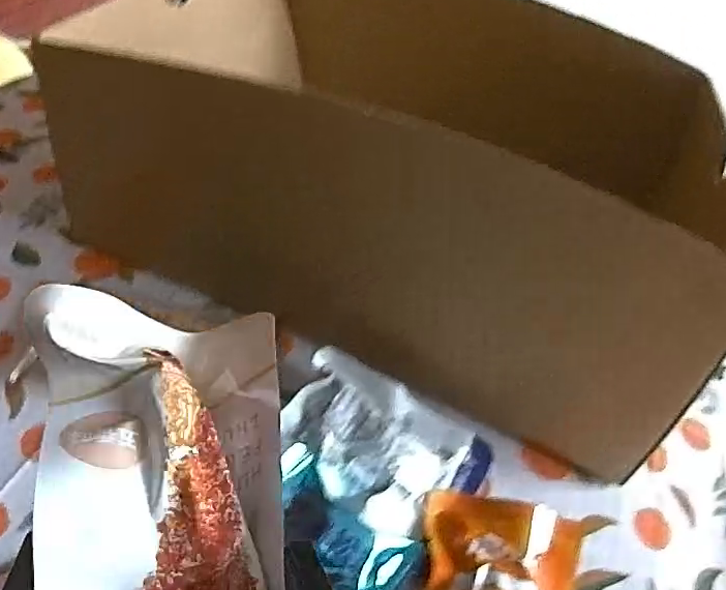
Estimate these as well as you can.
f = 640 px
- the orange packet at column 495, row 582 / the silver chicken-foot pouch at column 164, row 530 distance (inches): 5.4
- the orange packet at column 495, row 582 camera depth (inches): 7.9
- depth to the silver chicken-foot pouch at column 164, row 530 (inches): 4.2
- the surface at column 107, row 260 depth value (inches): 12.3
- the surface at column 557, row 469 vs the surface at column 79, row 577 closest: surface at column 79, row 577
